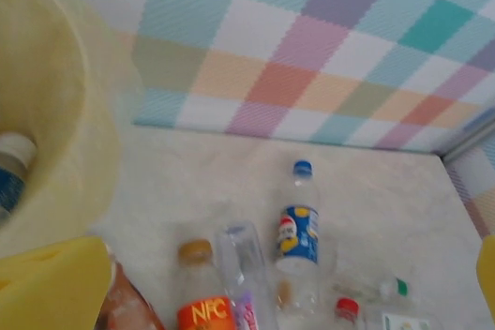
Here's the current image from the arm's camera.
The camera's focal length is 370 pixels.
Input: Is the blue-labelled bottle at x=298, y=222 more than 2 centimetres wide?
Output: yes
Input: Seen in the photo, is the orange-capped bottle at x=204, y=316 positioned left or right of the blue-labelled bottle at x=298, y=222?
Output: left
Input: On screen, must the blue-labelled bottle at x=298, y=222 move down or up to reach the orange-capped bottle at x=204, y=316?
Output: down
